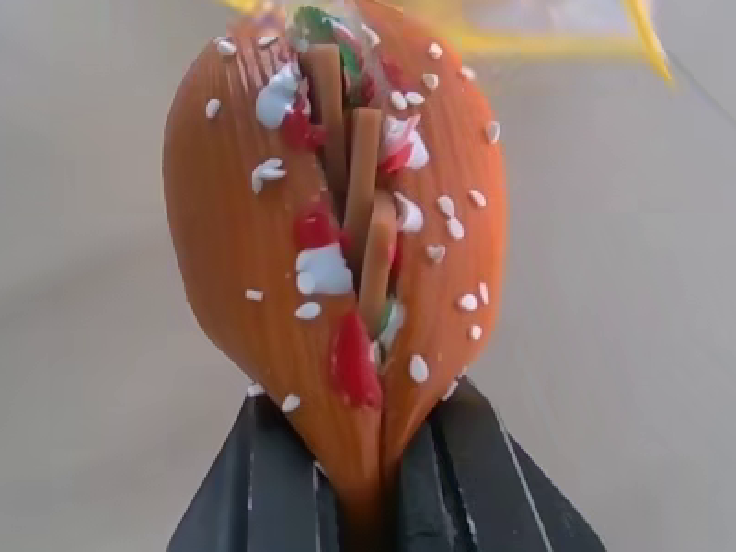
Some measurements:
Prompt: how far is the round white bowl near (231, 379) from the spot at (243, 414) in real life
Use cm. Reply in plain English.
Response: I'd need a view that shows the round white bowl, and this one doesn't.

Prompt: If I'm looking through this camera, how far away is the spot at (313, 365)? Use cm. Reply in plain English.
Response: The depth of the spot at (313, 365) is 7 cm.

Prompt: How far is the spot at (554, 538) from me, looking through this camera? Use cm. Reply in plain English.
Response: The distance between the camera and the spot at (554, 538) comes out to 6 cm.

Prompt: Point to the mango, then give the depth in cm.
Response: I can't spot any mango.

